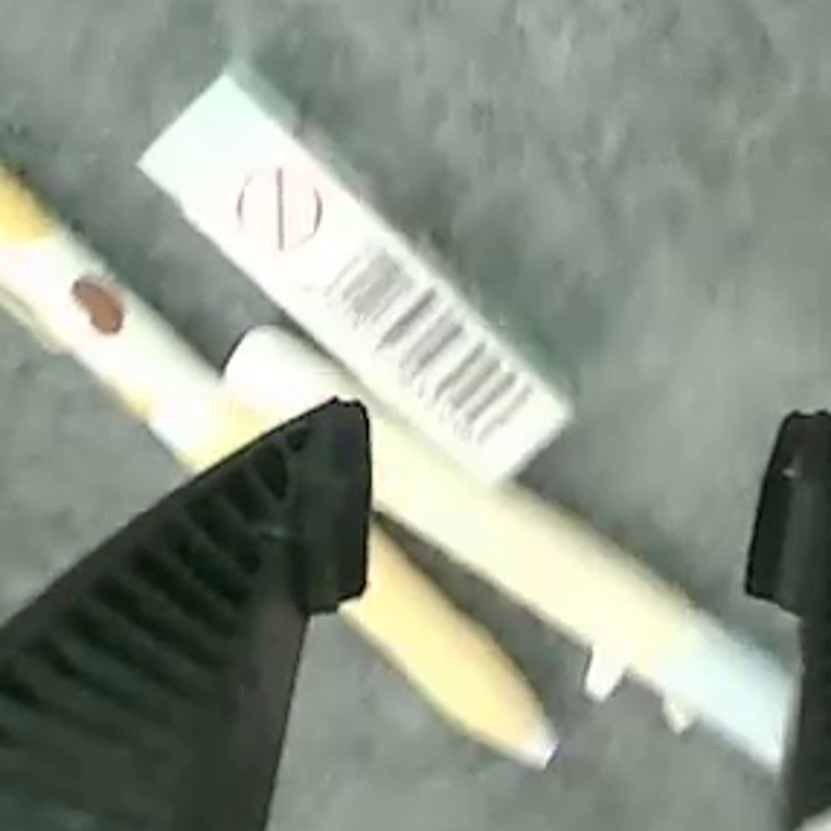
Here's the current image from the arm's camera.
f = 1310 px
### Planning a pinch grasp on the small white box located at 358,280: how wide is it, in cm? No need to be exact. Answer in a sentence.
The real-world width of the small white box located at 358,280 is close to 2 centimetres.

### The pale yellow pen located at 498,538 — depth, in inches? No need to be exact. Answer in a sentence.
Relative to the camera, the pale yellow pen located at 498,538 sits at a depth of 7 inches.

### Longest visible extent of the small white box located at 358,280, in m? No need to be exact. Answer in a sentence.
Tip to tip, the small white box located at 358,280 measures about 0.06 metres.

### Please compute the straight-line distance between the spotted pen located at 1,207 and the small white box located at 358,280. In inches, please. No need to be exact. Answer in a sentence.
distance from the spotted pen located at 1,207 to the small white box located at 358,280 is roughly 2 inches

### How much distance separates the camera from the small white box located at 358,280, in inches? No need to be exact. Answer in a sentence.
The small white box located at 358,280 has a depth from the camera of 7 inches.

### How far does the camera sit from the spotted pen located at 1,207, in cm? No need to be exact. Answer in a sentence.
The spotted pen located at 1,207 lies at roughly 17 centimetres from the camera.

